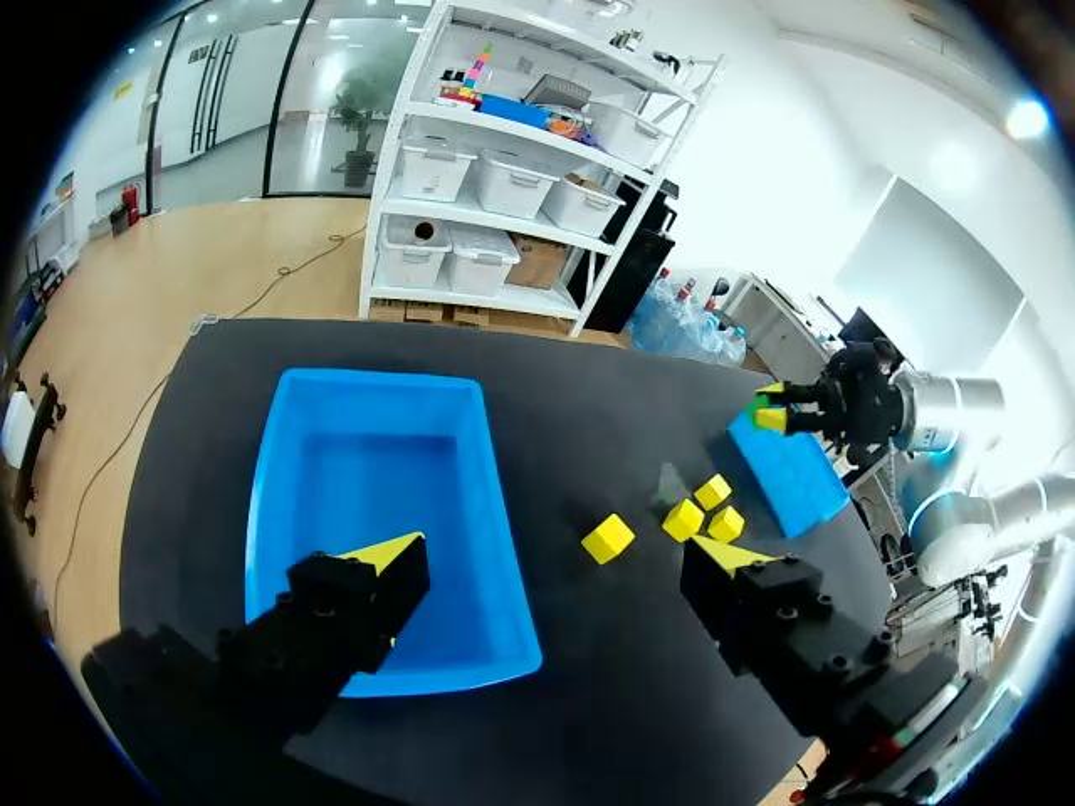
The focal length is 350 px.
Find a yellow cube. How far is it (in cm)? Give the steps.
Location: (610, 538)
Endpoints: (591, 555), (626, 523)
Apparent size = √((626 - 591)² + (555 - 523)²) = 47 px
True size ≈ 4.3 cm
Depth = focal length · true size / apparent size = 350 · 4.3 / 47 = 32.0 cm
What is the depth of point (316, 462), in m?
0.25
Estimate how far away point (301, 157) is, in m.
1.63
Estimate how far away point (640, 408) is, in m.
0.48
